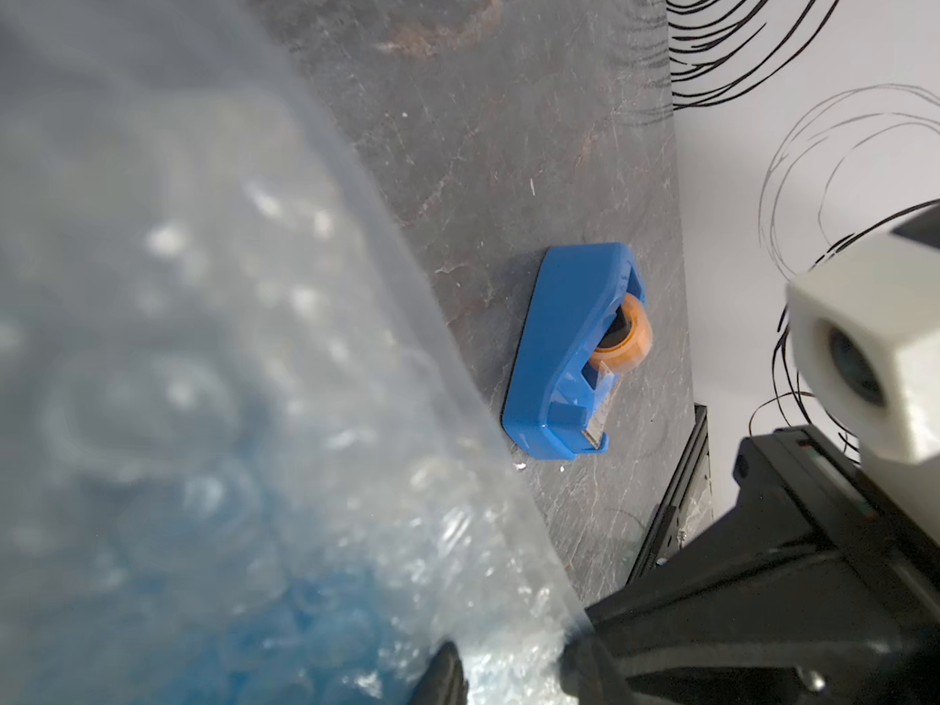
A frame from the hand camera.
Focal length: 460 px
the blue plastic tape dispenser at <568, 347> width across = 6.7 cm
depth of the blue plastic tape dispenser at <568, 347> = 24.5 cm
